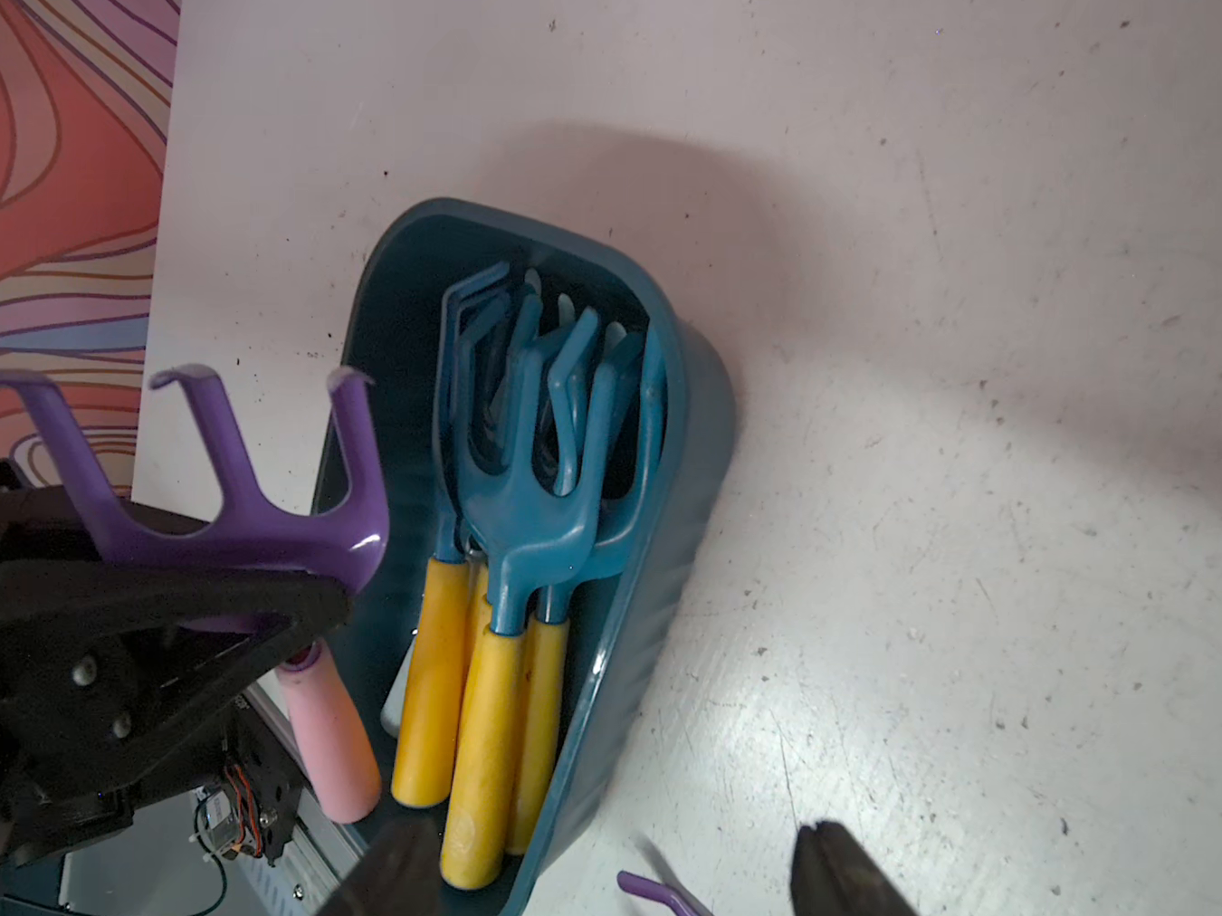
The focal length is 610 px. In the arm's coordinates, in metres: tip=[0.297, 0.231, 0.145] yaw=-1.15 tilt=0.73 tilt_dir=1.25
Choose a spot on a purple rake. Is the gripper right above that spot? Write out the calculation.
Purple rake: pixel (239, 533)
Spot straight below the gripper: (850, 673)
Error right in the image ≈ -0.142 m
Error up in the image ≈ 0.044 m
Image right, in the arm's axes = (cos(yaw), sin(yaw)) = (cos(-1.15), sin(-1.15)) = (0.408, -0.913)
Image up, in the arm's axes = (-sin(yaw), cos(yaw)) = (0.913, 0.408)
Move = error right × image right + error up × image up = -0.142 × (0.408, -0.913) + 0.044 × (0.913, 0.408) = (-0.018, 0.148) m
Target = tip + move = (0.297, 0.231) + (-0.018, 0.148) = (0.279, 0.379) m
Length of the move = √((-0.018)² + 0.148²) = 0.149 m
Lined up (within 0.02 m)? 0.149 ≥ 0.02, so no
